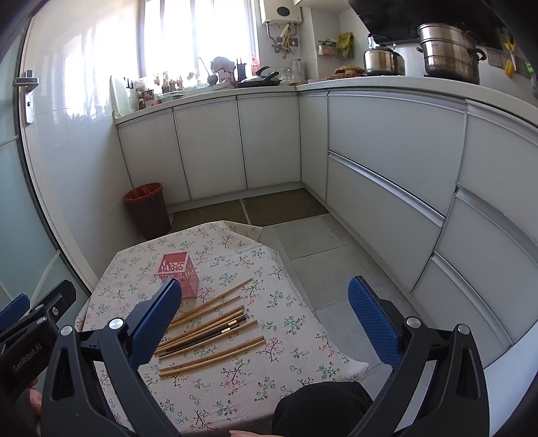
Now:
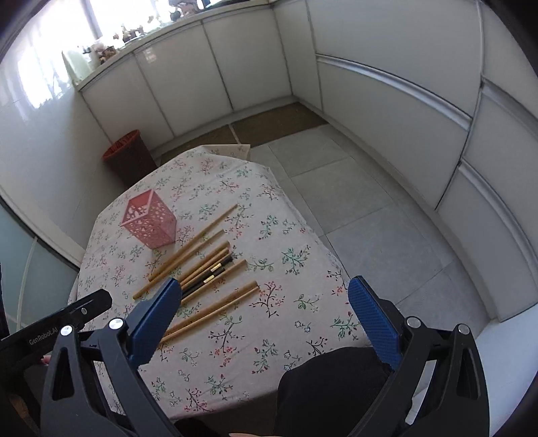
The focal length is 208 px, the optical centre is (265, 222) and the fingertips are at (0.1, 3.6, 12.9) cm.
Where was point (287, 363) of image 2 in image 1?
[282, 394]
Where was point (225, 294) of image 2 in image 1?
[238, 342]
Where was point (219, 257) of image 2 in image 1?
[235, 316]
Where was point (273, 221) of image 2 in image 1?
[279, 295]
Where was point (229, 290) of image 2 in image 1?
[242, 340]
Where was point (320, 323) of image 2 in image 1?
[309, 368]
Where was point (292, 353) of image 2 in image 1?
[286, 387]
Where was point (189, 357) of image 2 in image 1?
[202, 386]
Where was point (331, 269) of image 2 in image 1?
[319, 333]
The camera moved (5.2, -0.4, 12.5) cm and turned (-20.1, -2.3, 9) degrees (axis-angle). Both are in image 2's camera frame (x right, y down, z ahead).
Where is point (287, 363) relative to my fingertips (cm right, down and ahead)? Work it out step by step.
In image 1: (282, 394)
Lens distortion: too large to triangulate
Depth ≈ 22.8 cm
Right of the camera ≈ 3.0 cm
Down from the camera ≈ 18.8 cm
Offset = (right, down, depth) - fingertips = (3.0, 18.8, 22.8) - (0.1, 3.6, 12.9) = (2.9, 15.2, 9.9) cm
Between the fingers? no
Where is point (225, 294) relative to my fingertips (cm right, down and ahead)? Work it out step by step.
In image 1: (238, 342)
Lens distortion: significant, but it mostly cancels in the depth
Corrected for the turn = (238, 342) rotated by (20.1, 2.3, -9) degrees = (261, 260)
Parallax in x = 261 - 225 = 36 px
Pixels from centre = 261 - 265 = -4 px
Depth = (focal length × move right - pixels from centre × move ahead) / parallax = (208 × 5.2 - (-4) × 12.5) / 36 = (1081.6 - (-50)) / 36 = 1131.6 / 36 = 31.4 cm
Right of the camera ≈ -6.4 cm
Down from the camera ≈ 11.5 cm
Offset = (right, down, depth) - fingertips = (-6.4, 11.5, 31.4) - (0.1, 3.6, 12.9) = (-6.5, 7.9, 18.5) cm
Between the fingers? no
